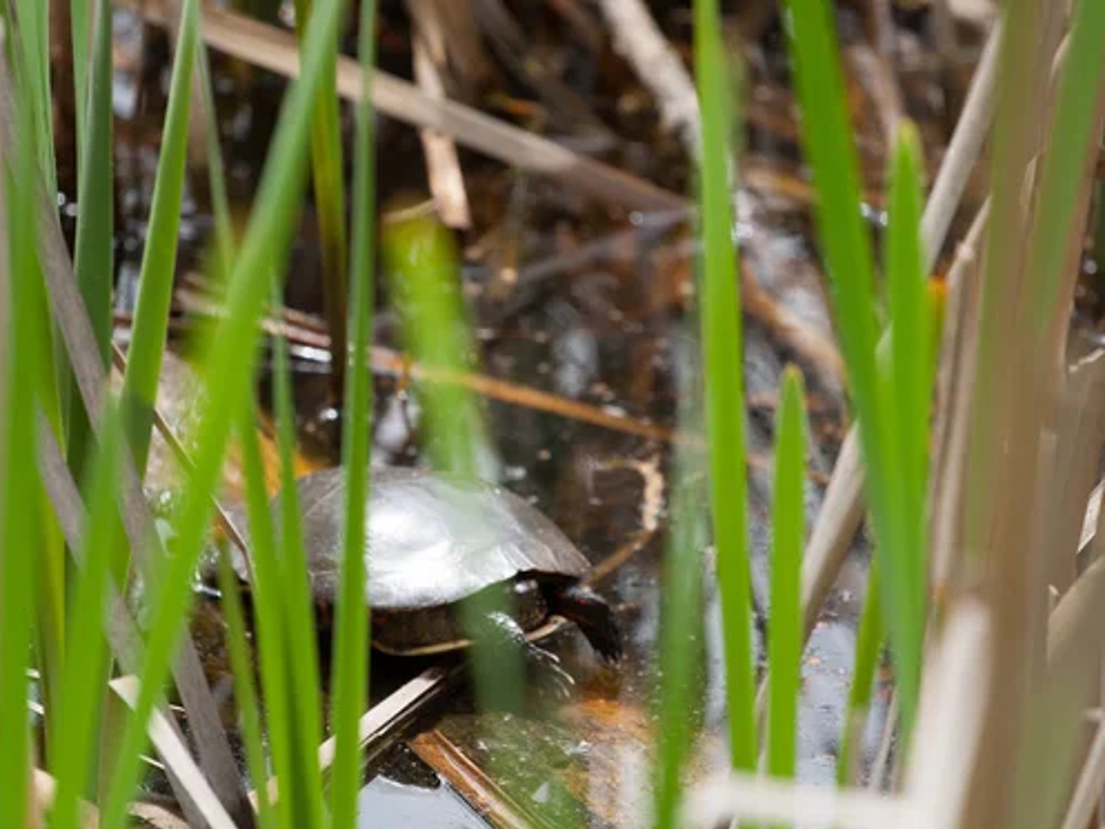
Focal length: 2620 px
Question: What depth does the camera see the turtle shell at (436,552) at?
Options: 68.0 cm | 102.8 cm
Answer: 102.8 cm

